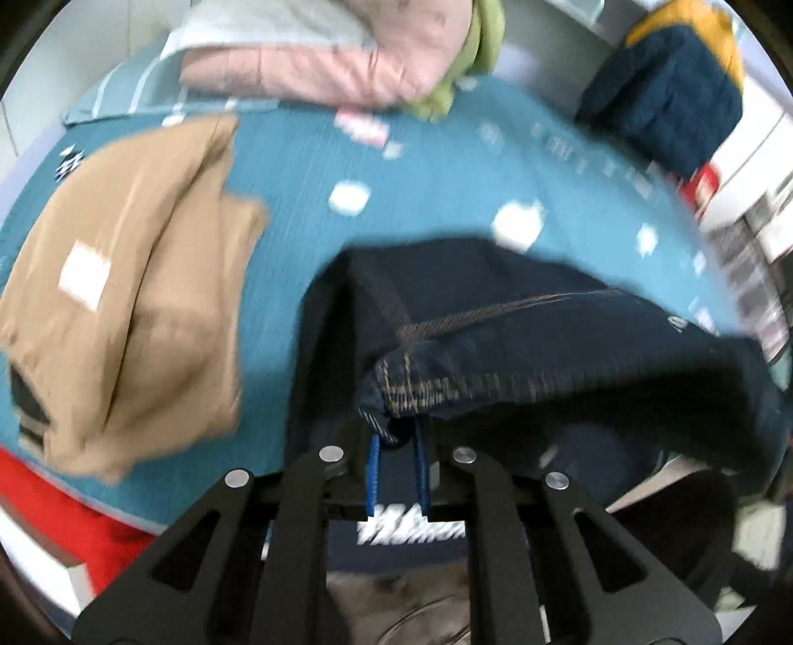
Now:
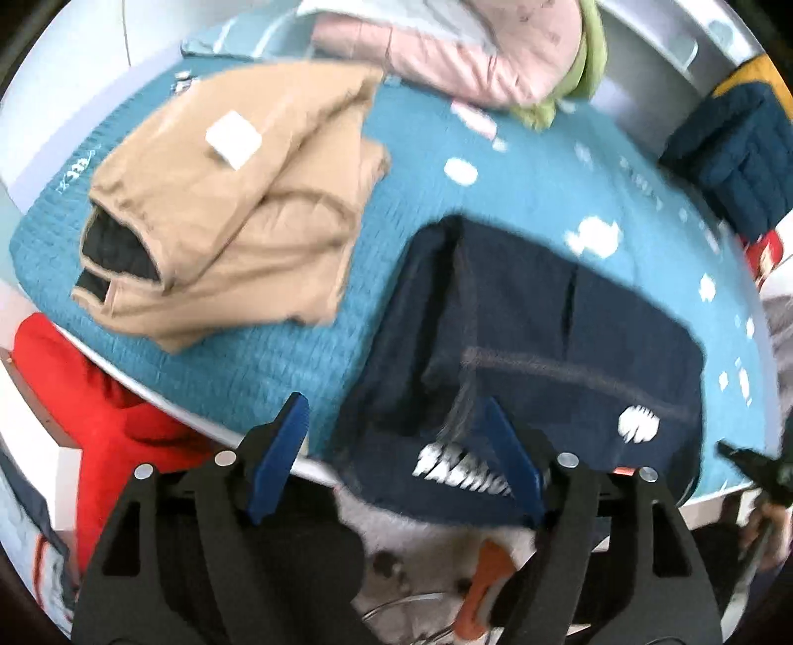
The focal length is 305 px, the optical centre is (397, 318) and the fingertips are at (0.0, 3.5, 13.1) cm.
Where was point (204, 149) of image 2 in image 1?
[64, 293]
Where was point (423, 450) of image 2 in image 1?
[360, 523]
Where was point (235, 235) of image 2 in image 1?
[119, 372]
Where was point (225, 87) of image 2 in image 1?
[84, 189]
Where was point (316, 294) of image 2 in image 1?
[213, 408]
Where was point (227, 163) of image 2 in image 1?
[87, 303]
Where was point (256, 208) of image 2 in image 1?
[128, 338]
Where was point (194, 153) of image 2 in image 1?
[58, 297]
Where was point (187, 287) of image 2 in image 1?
[100, 430]
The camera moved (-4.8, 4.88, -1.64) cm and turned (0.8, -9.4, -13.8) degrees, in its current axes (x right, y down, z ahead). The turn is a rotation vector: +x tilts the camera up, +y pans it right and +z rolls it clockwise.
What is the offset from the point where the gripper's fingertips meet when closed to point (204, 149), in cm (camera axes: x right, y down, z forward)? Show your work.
Same point in image 1: (64, 293)
Lens distortion: large, but it has little effect on this depth
Corrected for the turn = (64, 293) rotated by (-0.8, 9.4, 13.8) degrees = (170, 238)
Parallax in y = 238 - 149 = 89 px
Pixels from centre = 238 - 318 = -80 px
Depth = (focal length * move down - pixels from centre * move ahead) / parallax = (305 * 4.88 - (-80) * (-1.64)) / 89 = (1488.4 - 131.2) / 89 = 1357.2 / 89 = 15.2 cm
Right of the camera ≈ -13.1 cm
Down from the camera ≈ -11.5 cm
From the fingertips = (right, down, depth) - fingertips = (-13.1, -11.5, 15.2) - (0.0, 3.5, 13.1) = (-13.1, -15.0, 2.1) cm
If I closed now, would that point be between the fingertips? no
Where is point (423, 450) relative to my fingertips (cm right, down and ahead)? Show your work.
Same point in image 1: (360, 523)
Lens distortion: too large to triangulate
Depth by eye ≈ 20.4 cm
Right of the camera ≈ 1.9 cm
Down from the camera ≈ 9.5 cm
From the fingertips = (right, down, depth) - fingertips = (1.9, 9.5, 20.4) - (0.0, 3.5, 13.1) = (1.9, 6.0, 7.3) cm
If I closed now, would that point be between the fingertips? no
